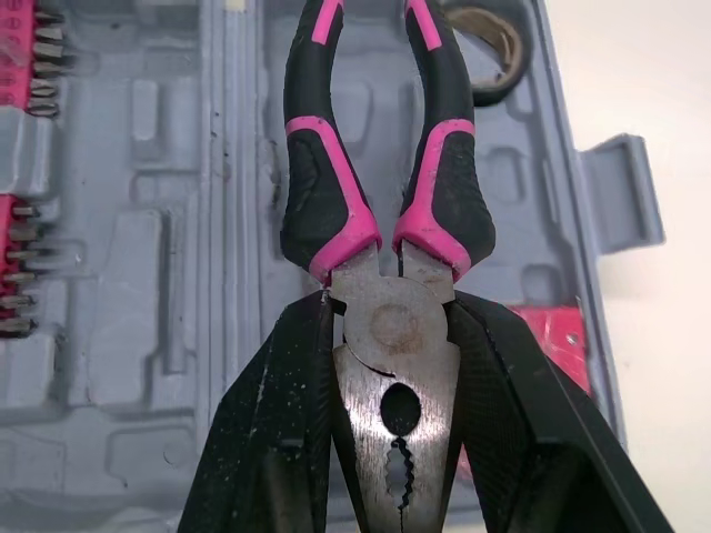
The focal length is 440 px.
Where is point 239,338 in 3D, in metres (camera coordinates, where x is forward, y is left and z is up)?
(0.137, 0.037, -0.022)

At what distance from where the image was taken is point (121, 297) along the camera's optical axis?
13.8 centimetres

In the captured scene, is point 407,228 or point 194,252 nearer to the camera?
point 407,228

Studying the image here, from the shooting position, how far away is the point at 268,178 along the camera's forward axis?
156 millimetres

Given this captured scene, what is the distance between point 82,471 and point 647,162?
21.0 cm

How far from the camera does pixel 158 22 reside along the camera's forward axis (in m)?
0.167

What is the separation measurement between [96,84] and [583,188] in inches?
7.41

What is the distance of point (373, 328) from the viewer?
0.082 meters

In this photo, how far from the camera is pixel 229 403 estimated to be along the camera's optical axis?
63 millimetres

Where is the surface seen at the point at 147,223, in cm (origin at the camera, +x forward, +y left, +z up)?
(14.3, 6.9, 1.5)

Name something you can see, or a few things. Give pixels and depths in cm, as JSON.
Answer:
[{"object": "pliers", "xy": [394, 322], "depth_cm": 8.3}, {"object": "tape roll", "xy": [489, 39], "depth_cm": 17.9}]

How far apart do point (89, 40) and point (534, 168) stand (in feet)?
0.593

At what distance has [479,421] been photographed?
7.2cm

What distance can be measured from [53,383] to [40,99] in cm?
10.4

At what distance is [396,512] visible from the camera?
2.81 inches

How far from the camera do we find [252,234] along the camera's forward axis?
0.147 m

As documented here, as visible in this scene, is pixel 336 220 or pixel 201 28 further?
pixel 201 28

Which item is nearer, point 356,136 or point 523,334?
point 523,334
